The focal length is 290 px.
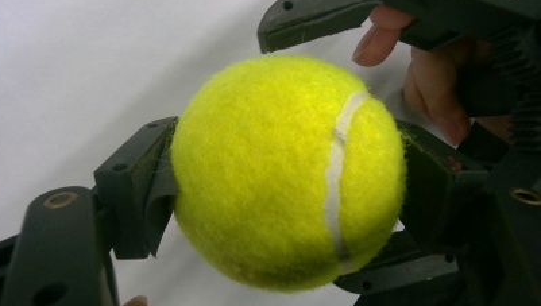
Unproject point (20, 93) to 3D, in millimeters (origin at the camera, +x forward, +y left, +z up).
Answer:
(136, 119, 28)

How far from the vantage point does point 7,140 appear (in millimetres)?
134

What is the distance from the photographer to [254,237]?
5.7 cm

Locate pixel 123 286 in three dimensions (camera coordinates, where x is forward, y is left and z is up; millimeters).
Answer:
(146, 75, -68)

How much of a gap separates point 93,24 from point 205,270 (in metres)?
0.141

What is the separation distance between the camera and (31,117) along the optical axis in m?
0.137

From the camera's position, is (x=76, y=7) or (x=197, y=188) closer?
(x=197, y=188)

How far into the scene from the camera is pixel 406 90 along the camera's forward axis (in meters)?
0.189

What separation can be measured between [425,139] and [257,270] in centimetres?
5.2

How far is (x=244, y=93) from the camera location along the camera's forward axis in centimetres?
6.1

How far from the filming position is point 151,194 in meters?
0.069

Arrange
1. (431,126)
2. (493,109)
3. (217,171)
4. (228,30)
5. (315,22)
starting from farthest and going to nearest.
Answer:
(431,126) > (228,30) > (493,109) > (315,22) > (217,171)

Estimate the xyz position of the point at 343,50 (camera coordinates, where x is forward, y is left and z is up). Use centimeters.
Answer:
(19.1, -4.7, 6.7)

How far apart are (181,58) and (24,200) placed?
103 millimetres

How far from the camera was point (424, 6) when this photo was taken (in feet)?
0.372

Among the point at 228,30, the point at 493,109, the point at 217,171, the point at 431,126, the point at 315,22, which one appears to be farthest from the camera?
the point at 431,126

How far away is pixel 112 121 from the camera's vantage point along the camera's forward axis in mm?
148

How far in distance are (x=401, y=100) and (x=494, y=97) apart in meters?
0.068

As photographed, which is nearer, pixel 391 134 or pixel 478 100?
pixel 391 134

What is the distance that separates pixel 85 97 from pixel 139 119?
2.7 centimetres

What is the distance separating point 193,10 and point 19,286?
0.157 m

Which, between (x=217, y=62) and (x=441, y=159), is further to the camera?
(x=217, y=62)

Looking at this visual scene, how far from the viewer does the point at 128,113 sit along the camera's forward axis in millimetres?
150
